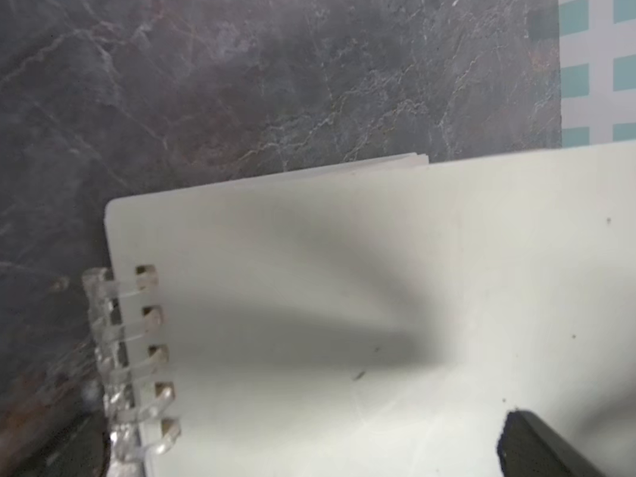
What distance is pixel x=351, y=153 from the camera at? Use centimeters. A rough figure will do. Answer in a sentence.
Measured from the camera, pixel x=351, y=153 is 16 cm away.

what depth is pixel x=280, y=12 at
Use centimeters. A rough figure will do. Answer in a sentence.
The z-distance from the camera to pixel x=280, y=12 is 13 cm.

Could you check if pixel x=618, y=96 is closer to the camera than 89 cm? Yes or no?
yes

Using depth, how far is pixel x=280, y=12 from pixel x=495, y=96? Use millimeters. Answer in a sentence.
From pixel x=280, y=12 to pixel x=495, y=96 it is 184 mm.

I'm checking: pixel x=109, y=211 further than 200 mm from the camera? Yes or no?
no

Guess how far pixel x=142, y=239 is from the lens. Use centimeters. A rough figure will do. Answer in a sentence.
The camera is separated from pixel x=142, y=239 by 10 cm.

